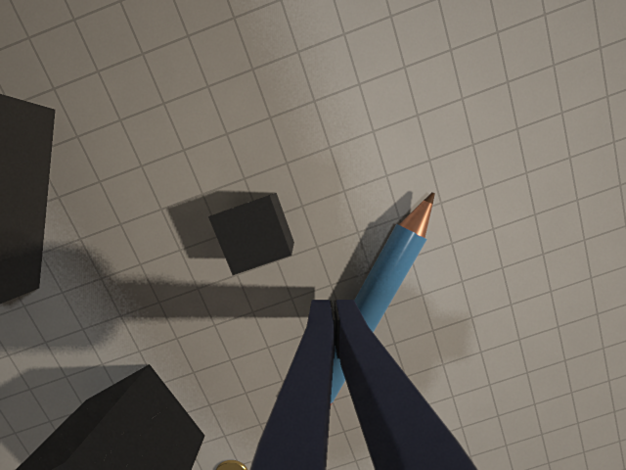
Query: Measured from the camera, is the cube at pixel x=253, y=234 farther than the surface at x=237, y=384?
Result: No.
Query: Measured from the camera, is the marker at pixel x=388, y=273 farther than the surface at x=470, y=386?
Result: No.
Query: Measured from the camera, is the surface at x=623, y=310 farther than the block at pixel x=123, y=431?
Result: Yes.
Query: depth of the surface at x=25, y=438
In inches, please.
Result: 7.0 inches.
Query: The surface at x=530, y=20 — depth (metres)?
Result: 0.140 metres.
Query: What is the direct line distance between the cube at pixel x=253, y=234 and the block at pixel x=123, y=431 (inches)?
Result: 4.5 inches.
